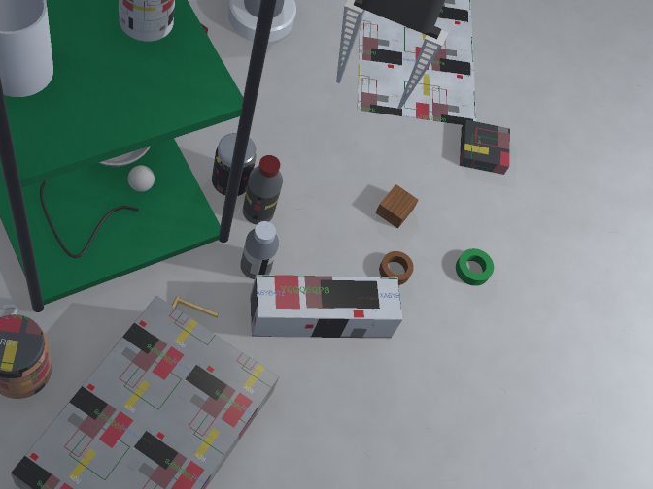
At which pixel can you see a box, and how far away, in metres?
(152, 411), 1.200 metres

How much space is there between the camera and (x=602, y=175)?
1.607 meters

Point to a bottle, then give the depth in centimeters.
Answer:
(262, 190), 134.9 centimeters

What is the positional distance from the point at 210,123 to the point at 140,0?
16.4 cm

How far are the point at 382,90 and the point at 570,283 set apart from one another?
454mm

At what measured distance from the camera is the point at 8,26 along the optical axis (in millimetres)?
1068

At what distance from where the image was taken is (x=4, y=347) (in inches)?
45.56

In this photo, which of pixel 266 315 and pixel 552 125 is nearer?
pixel 266 315

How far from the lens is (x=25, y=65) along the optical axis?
1.022 m

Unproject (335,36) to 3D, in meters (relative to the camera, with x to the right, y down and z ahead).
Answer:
(0.016, -0.370, 1.645)

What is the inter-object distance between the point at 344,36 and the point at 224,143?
36.5 centimetres

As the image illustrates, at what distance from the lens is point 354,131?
155.3cm

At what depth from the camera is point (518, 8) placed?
1761 mm

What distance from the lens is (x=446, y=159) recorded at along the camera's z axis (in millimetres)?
1561

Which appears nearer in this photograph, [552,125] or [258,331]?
[258,331]

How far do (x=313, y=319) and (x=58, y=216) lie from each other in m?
0.409

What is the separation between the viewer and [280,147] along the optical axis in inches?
59.41

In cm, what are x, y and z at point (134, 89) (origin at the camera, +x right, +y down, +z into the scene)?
(-23.0, -18.6, 110.1)
